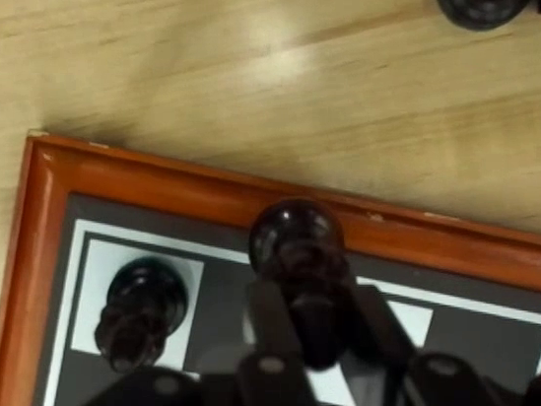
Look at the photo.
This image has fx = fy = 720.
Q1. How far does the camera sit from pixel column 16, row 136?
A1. about 0.259 meters

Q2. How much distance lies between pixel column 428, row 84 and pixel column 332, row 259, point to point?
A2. about 0.102 meters

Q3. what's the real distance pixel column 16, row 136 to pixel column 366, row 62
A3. about 0.128 meters

